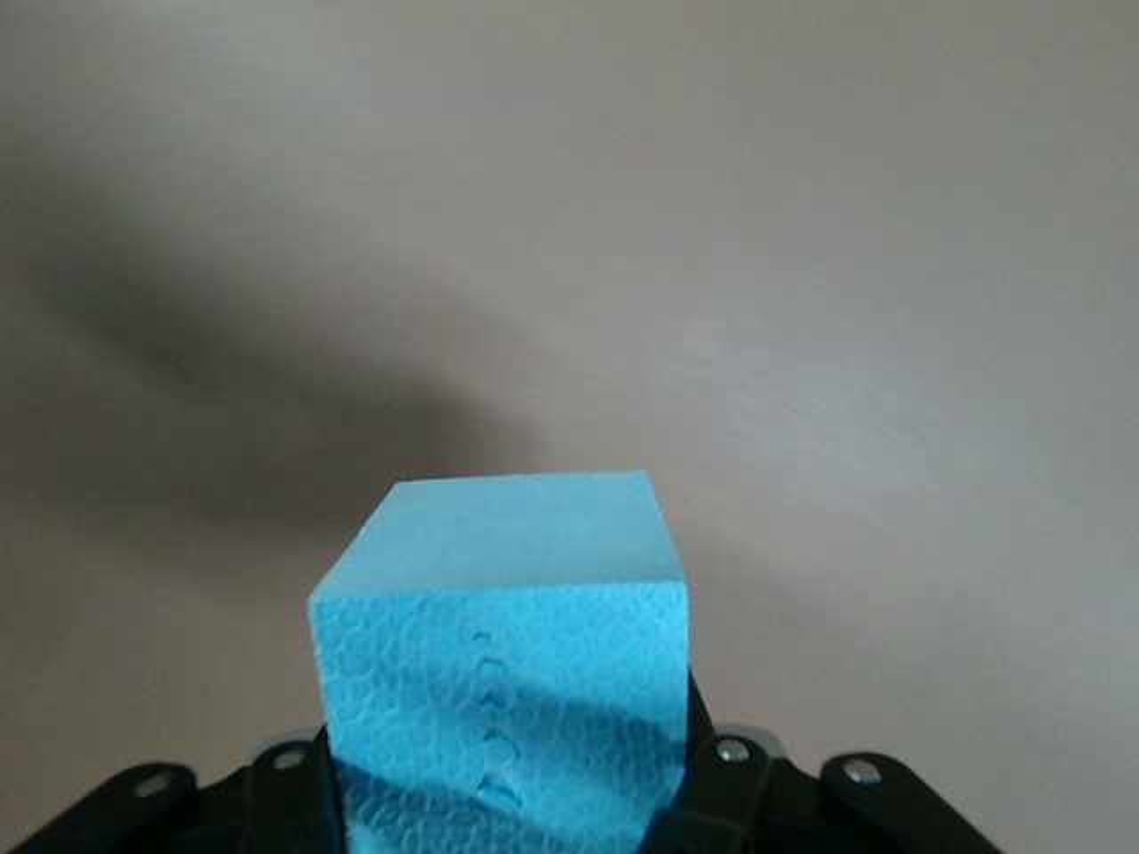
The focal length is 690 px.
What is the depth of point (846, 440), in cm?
27.0
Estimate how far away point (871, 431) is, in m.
0.27
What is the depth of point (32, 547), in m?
0.26
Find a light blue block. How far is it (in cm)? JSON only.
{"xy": [500, 621], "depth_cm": 10.6}
